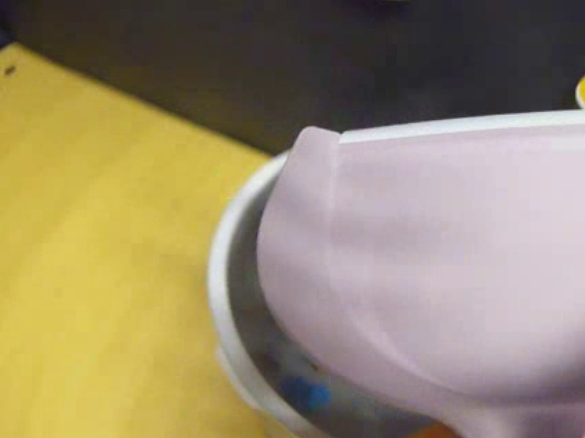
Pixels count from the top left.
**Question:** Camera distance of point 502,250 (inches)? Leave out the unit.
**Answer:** 6.0

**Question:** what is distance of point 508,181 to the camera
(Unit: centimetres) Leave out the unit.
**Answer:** 16.1

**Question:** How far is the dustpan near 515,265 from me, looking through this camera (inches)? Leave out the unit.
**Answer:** 5.8

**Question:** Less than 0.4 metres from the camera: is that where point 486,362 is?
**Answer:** yes

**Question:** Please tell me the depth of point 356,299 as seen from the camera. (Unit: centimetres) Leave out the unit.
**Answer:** 17.9

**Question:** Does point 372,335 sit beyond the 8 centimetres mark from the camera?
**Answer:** yes

